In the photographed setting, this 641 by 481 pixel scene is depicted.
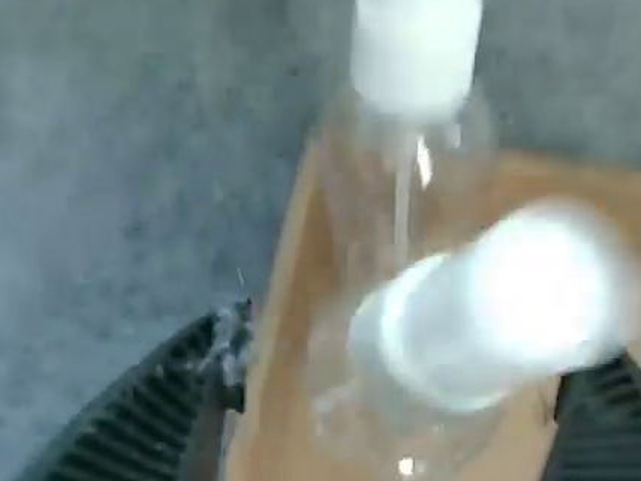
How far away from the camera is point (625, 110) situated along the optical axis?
237mm

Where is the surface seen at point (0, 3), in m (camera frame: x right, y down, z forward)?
(-0.134, -0.099, 0.279)

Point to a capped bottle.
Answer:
(487, 301)

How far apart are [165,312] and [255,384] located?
63mm

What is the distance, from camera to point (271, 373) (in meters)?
0.18

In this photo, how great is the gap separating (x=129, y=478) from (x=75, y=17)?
23.4 cm

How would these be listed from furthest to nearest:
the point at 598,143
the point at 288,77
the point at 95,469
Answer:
the point at 288,77
the point at 598,143
the point at 95,469

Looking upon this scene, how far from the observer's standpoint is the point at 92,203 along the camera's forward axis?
245 mm

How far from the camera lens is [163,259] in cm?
23.5

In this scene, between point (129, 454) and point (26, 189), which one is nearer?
point (129, 454)

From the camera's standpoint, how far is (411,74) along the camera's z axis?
11.1 centimetres

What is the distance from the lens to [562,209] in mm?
195

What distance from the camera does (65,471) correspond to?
85 mm

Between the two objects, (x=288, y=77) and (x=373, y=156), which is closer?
(x=373, y=156)

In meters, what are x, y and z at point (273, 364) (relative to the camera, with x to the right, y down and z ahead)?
(-0.013, 0.034, 0.185)

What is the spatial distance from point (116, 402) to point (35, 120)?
0.19m

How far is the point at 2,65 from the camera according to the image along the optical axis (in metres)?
0.27

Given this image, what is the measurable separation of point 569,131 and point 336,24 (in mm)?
97
